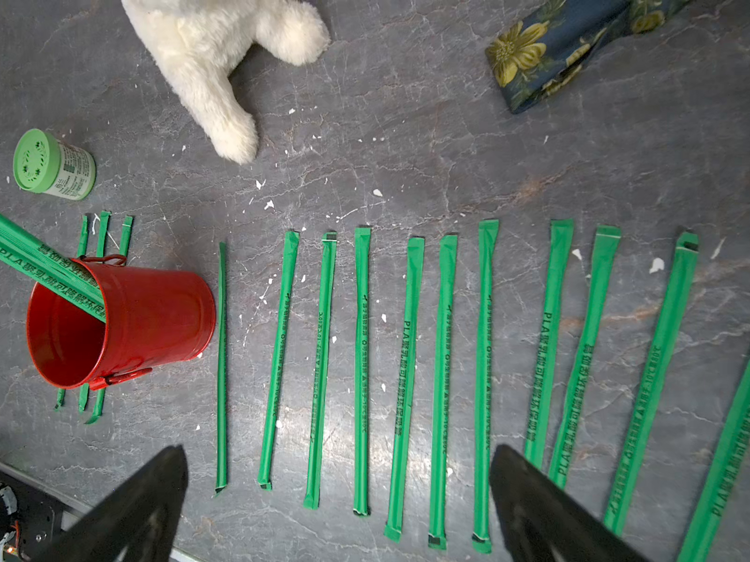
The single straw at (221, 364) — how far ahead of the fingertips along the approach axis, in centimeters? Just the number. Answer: 19.1
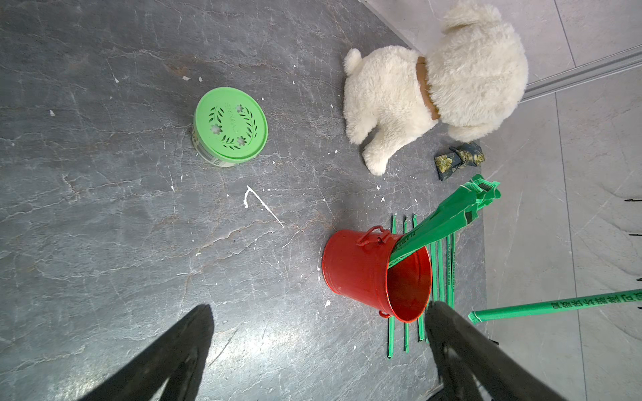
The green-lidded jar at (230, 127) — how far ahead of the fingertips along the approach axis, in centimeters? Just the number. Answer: 15.4
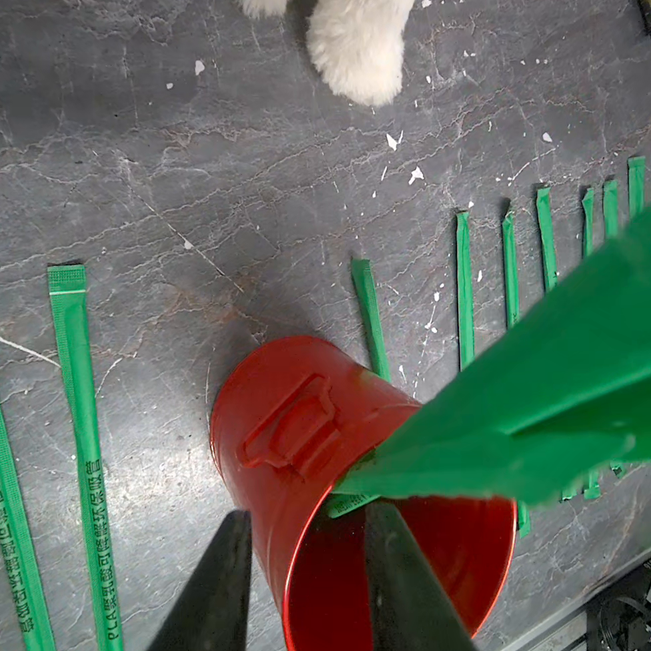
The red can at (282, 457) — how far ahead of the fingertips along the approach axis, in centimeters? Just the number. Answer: 4.9
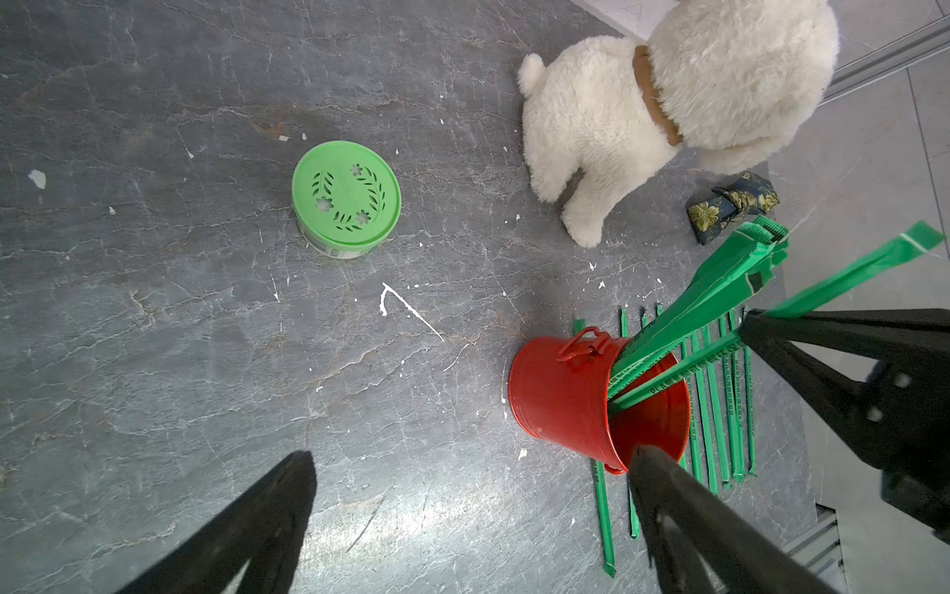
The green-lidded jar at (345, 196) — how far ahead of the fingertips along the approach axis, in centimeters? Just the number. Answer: 15.4
